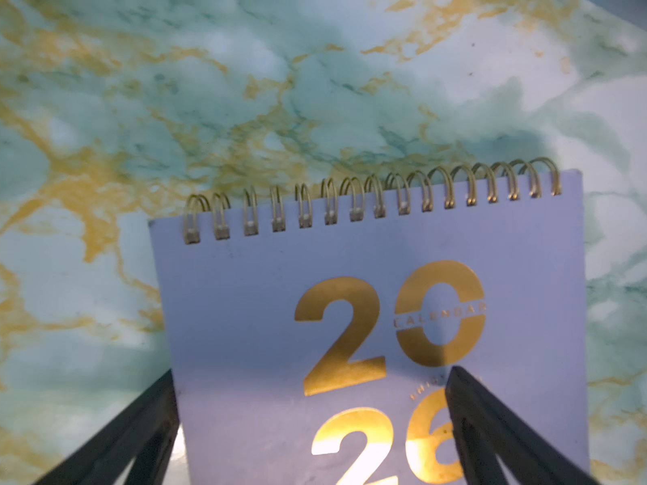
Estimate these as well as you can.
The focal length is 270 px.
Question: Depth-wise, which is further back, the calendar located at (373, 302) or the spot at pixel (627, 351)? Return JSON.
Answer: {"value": "spot at pixel (627, 351)"}

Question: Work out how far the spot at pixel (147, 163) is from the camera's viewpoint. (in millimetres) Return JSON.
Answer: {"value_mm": 85}

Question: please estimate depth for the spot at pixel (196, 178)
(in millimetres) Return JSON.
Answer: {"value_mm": 88}

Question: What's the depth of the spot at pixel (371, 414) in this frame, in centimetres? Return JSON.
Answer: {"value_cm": 10.6}

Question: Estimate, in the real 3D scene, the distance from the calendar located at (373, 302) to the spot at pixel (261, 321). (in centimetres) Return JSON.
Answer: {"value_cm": 4.0}

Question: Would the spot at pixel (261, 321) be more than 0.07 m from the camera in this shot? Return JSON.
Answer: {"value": true}

